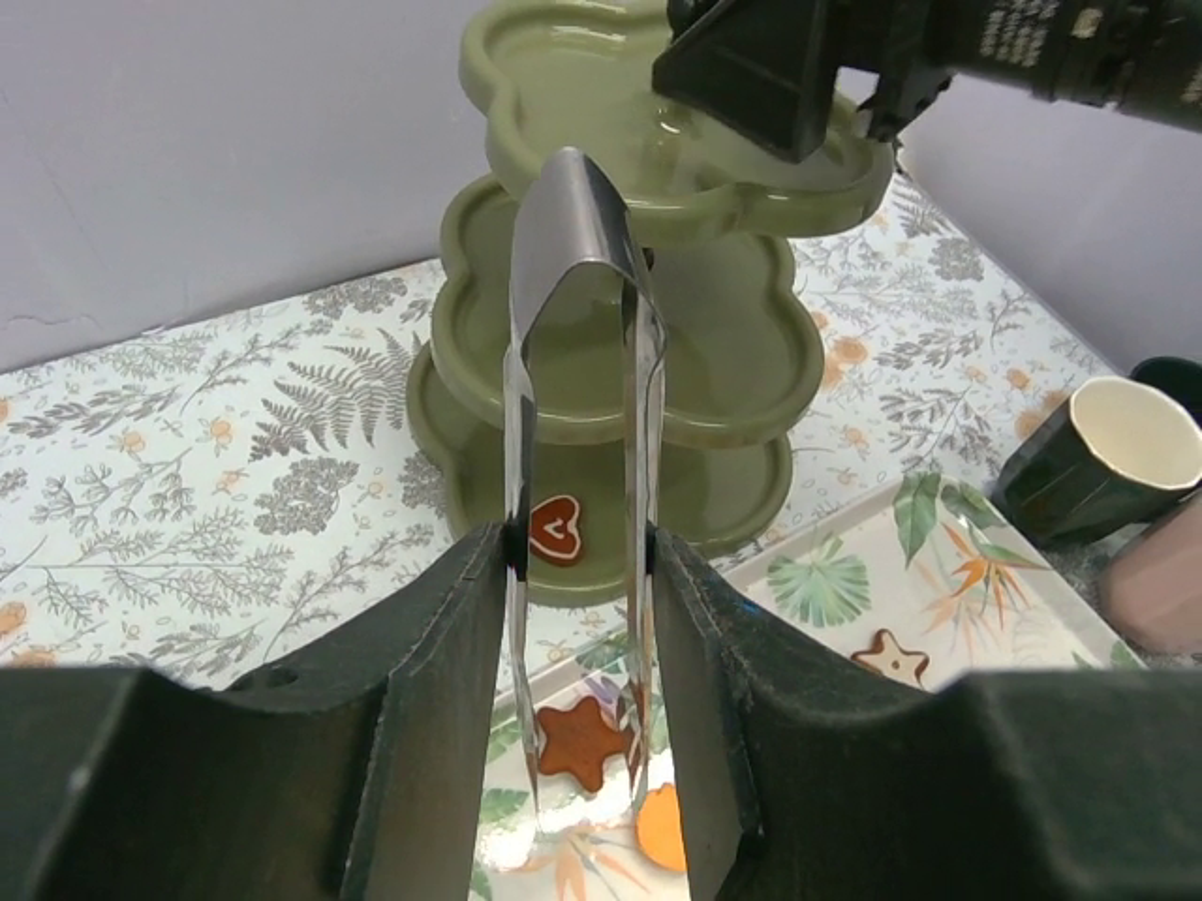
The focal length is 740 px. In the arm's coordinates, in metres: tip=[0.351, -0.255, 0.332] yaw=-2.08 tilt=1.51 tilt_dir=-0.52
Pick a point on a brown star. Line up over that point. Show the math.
Brown star: pixel (577, 749)
Spot straight below the gripper: (521, 820)
Gap right in the image ≈ 0.028 m
Gap up in the image ≈ 0.033 m
Image right, in the arm's axes = (cos(yaw), sin(yaw)) = (cos(-2.08), sin(-2.08)) = (-0.487, -0.873)
Image up, in the arm's axes = (-sin(yaw), cos(yaw)) = (0.873, -0.487)
Move = gap right × image right + gap up × image up = 0.028 × (-0.487, -0.873) + 0.033 × (0.873, -0.487) = (0.015, -0.041) m
Goal = tip + move = (0.351, -0.255) + (0.015, -0.041) = (0.366, -0.296) m
Distance to move = √(0.015² + (-0.041)²) = 0.044 m
Lined up before moving (within 0.02 m)? 0.044 ≥ 0.02, so no
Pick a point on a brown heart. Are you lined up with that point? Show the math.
Brown heart: pixel (556, 543)
Spot straight below the gripper: (521, 820)
Gap right in the image ≈ 0.014 m
Gap up in the image ≈ 0.162 m
Image right, in the arm's axes = (cos(yaw), sin(yaw)) = (cos(-2.08), sin(-2.08)) = (-0.487, -0.873)
Image up, in the arm's axes = (-sin(yaw), cos(yaw)) = (0.873, -0.487)
Move = gap right × image right + gap up × image up = 0.014 × (-0.487, -0.873) + 0.162 × (0.873, -0.487) = (0.135, -0.091) m
Goal = tip + move = (0.351, -0.255) + (0.135, -0.091) = (0.486, -0.346) m
Distance to move = √(0.135² + (-0.091)²) = 0.163 m
Lined up (within 0.02 m)? 0.163 ≥ 0.02, so no
